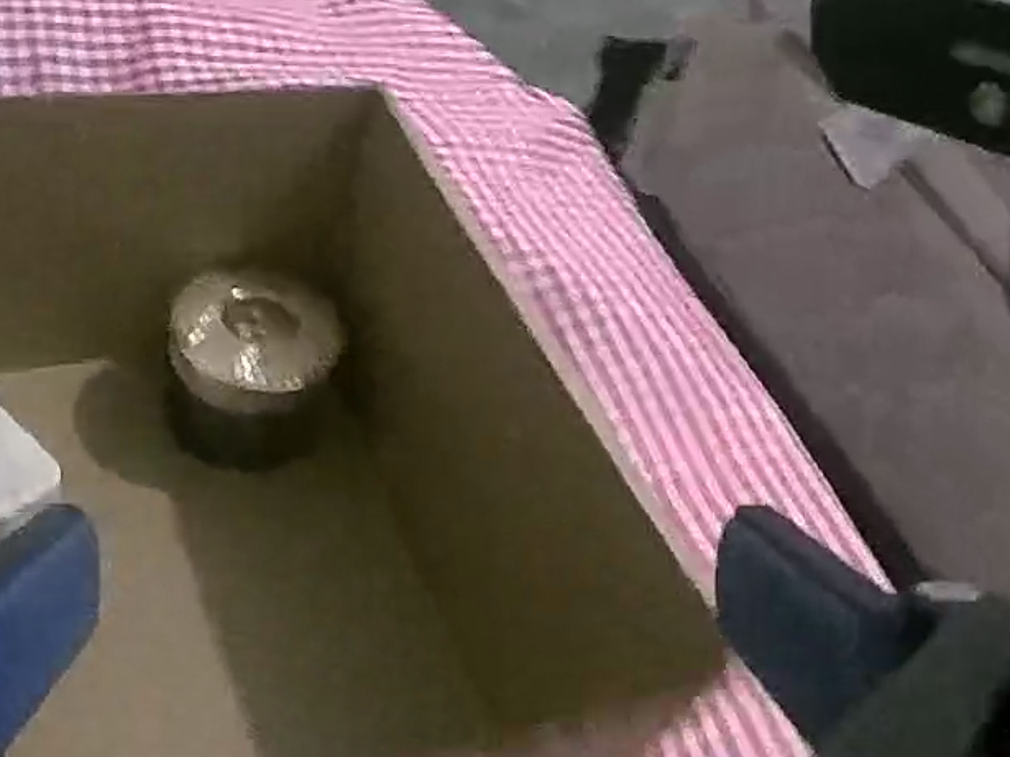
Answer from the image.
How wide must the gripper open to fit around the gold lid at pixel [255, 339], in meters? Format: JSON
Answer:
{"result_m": 0.056}
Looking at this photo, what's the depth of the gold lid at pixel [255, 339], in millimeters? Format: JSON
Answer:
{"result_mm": 388}
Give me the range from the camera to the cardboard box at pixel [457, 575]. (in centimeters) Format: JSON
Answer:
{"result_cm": 36.1}
